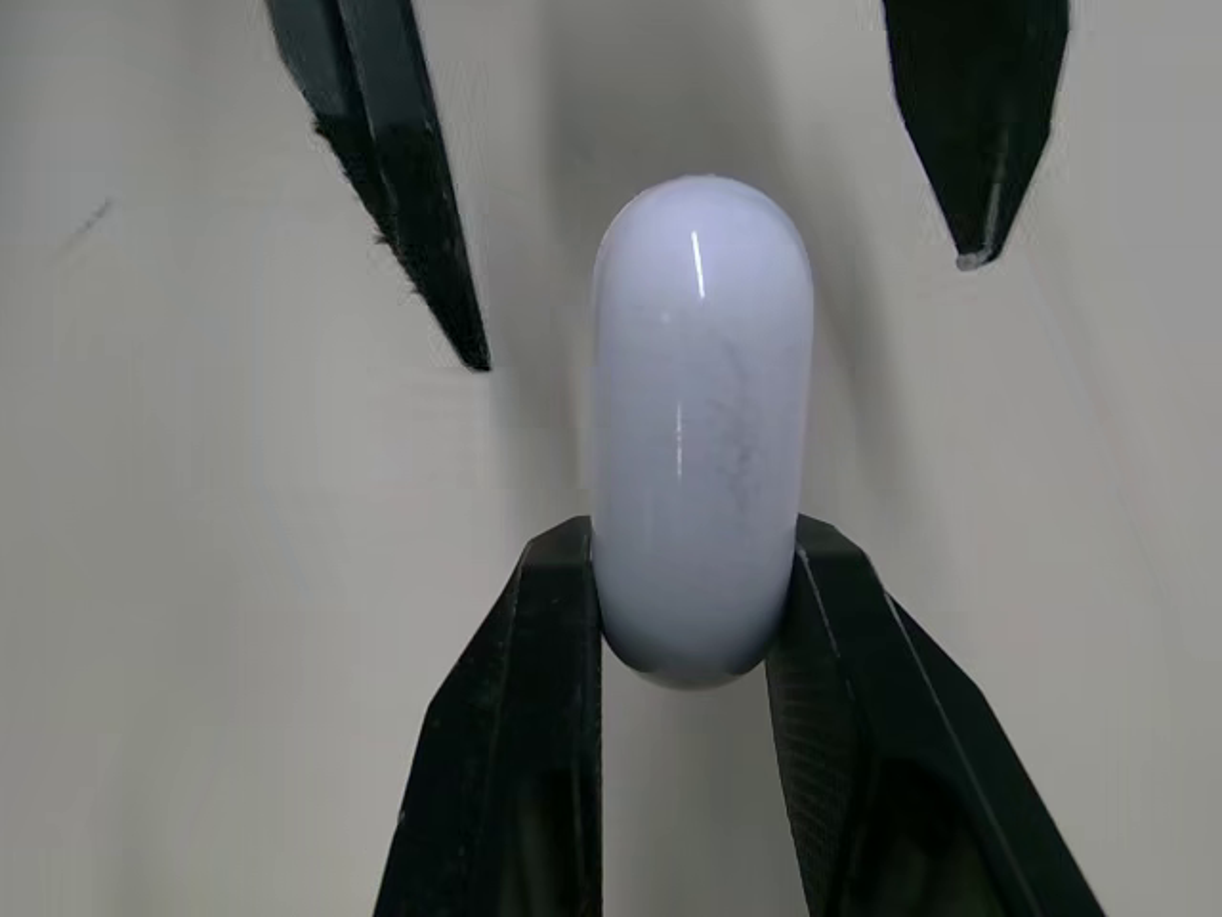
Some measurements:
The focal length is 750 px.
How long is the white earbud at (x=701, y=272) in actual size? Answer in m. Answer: around 0.050 m
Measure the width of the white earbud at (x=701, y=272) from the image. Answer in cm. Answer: around 2.1 cm
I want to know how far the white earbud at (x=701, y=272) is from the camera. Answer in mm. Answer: around 67 mm
